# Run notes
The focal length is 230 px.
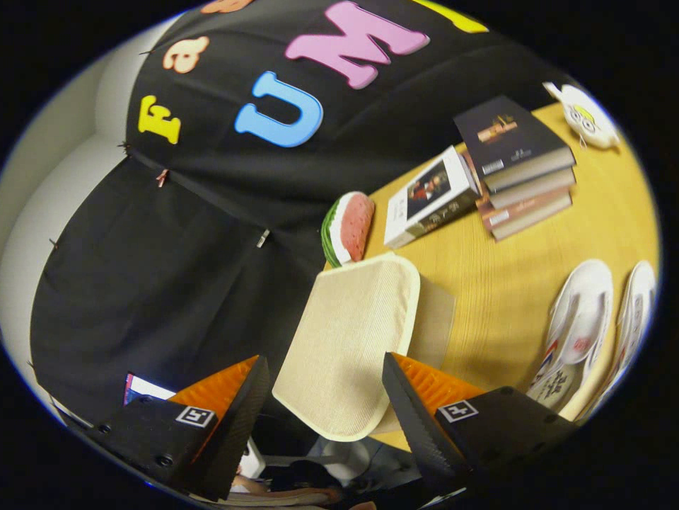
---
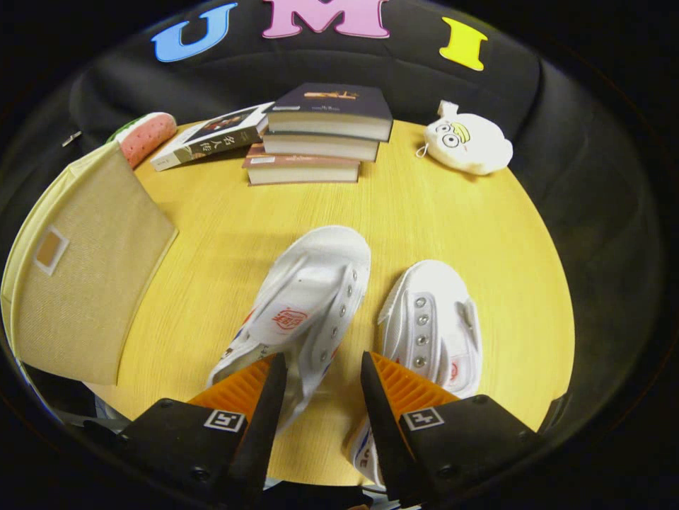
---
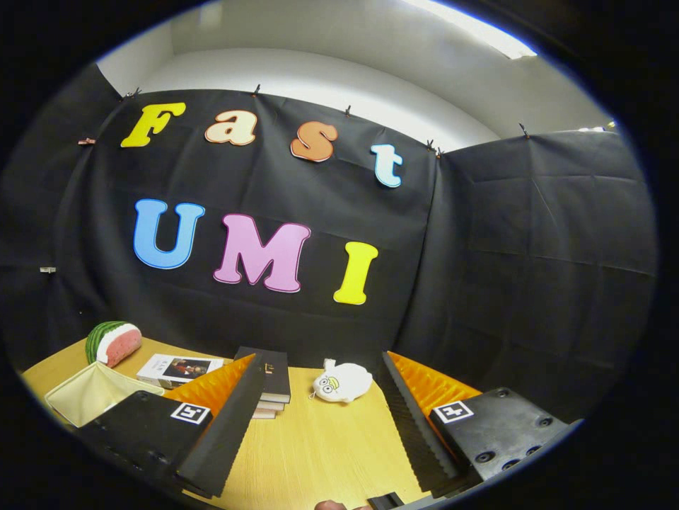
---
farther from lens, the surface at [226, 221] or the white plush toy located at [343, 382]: The surface at [226, 221].
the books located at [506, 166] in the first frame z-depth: 23.9 centimeters.
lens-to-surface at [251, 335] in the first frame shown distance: 106.8 centimeters.
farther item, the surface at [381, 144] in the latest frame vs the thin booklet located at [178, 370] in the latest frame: The surface at [381, 144] in the latest frame.
